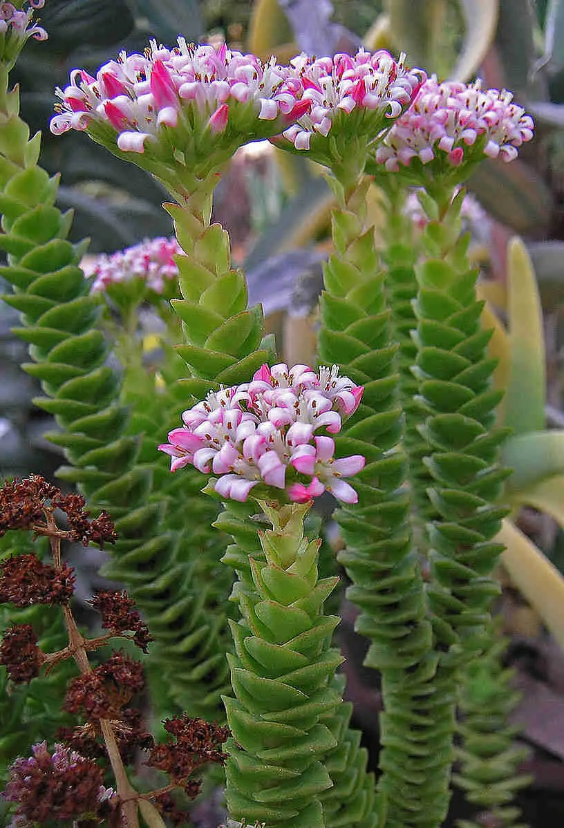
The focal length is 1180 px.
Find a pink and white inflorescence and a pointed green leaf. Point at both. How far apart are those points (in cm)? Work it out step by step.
Pink and white inflorescence: pixel (180, 97), depth ~ 21.7 cm
Pointed green leaf: pixel (524, 344), depth ~ 38.6 cm
Gap across the image ~ 10.4 cm
Depth gap = 38.6 - 21.7 = 16.9 cm
Distance = sqrt(gap across the image**2 + depth gap**2) = sqrt(10.4**2 + 16.9**2) = 19.8 cm
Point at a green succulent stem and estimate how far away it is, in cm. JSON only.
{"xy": [456, 435], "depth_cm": 27.7}
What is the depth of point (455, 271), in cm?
27.7
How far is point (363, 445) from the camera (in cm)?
24.8
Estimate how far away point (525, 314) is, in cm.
38.0
